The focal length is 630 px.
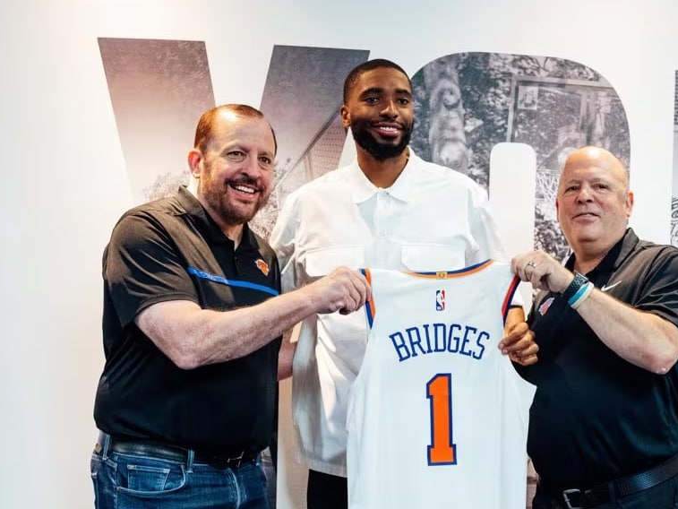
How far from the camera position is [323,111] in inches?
103

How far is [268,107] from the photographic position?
2.60 m

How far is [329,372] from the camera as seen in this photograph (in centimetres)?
211

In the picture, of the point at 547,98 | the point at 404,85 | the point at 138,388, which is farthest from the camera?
the point at 547,98

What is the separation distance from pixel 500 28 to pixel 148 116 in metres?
1.52

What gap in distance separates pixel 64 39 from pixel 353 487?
205 cm

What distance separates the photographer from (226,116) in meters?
1.94

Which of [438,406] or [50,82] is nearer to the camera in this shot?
[438,406]

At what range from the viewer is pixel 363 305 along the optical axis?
5.73 ft

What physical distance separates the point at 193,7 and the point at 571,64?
1.61m

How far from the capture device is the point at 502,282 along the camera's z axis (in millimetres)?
1810

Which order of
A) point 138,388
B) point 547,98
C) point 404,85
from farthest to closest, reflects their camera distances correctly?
point 547,98, point 404,85, point 138,388

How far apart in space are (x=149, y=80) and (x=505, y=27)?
1511 millimetres

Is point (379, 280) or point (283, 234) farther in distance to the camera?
point (283, 234)

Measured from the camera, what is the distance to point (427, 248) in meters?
2.11

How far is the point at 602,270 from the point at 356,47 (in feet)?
4.37

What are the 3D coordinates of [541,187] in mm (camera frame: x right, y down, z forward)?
(868, -286, 2687)

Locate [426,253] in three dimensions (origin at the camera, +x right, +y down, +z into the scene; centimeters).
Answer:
(30, 0, 211)

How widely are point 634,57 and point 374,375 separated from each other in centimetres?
192

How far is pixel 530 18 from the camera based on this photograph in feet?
8.76

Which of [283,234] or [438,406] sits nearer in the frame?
[438,406]

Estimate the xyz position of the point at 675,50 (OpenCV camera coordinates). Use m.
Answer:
(1.47, -0.89, 2.73)

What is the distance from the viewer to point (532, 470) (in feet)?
8.53
